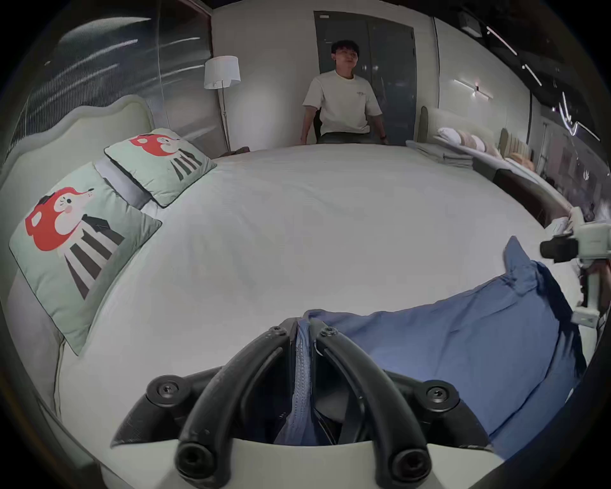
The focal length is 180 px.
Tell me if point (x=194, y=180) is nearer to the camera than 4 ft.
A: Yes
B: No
A: Yes
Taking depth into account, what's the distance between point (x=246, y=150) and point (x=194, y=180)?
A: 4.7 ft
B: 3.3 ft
B: 3.3 ft
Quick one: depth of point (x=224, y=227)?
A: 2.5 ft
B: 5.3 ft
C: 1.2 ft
C: 1.2 ft
